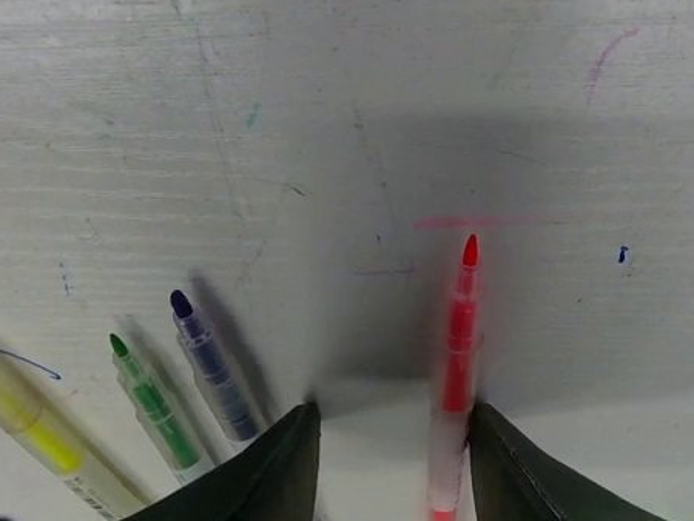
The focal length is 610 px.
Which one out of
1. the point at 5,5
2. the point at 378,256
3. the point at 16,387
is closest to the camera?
the point at 5,5

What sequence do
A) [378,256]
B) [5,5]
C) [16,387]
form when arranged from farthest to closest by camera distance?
[16,387]
[378,256]
[5,5]

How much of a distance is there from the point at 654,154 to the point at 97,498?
16.8cm

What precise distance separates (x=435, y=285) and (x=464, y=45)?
0.05 metres

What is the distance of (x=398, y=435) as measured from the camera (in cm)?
15.3

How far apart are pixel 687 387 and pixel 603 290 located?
41mm

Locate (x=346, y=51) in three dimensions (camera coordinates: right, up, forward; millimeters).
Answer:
(0, 30, 90)

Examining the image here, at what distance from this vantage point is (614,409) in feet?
0.46

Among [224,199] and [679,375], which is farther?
[679,375]

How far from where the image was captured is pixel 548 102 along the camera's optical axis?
0.09m

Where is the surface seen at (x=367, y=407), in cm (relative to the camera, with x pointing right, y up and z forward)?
(0.5, -3.6, 14.6)

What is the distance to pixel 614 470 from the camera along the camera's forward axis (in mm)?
158

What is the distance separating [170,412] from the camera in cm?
14.6

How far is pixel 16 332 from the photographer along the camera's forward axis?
138 mm

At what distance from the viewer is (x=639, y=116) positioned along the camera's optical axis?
0.302 feet

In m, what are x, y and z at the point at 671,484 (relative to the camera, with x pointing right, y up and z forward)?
(0.092, -0.064, 0.161)

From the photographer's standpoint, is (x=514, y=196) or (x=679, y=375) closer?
(x=514, y=196)

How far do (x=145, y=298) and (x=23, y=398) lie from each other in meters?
0.05

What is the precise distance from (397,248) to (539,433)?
7.0 centimetres

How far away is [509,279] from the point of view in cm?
11.6

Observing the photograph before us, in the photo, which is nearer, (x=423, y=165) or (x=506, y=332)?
(x=423, y=165)

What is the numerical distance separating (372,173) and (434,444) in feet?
0.27

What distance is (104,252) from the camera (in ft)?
0.39
